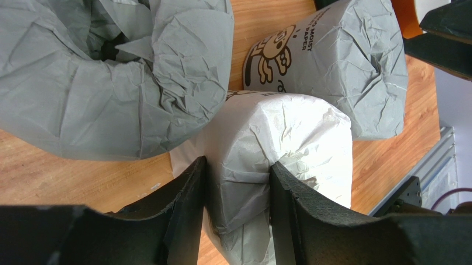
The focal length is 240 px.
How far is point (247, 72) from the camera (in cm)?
23.3
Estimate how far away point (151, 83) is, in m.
0.080
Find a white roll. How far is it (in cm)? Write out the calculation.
Position in the image: (293, 143)
Edge pixels: (210, 211), (340, 111)
Span in the image = sqrt((340 - 210)^2 + (211 - 111)^2) = 164 px
Physical span: about 9.5 cm
Depth = focal length * physical span / span in the image = 240 * 9.5 / 164 = 13.9 cm
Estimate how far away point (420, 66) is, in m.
0.455
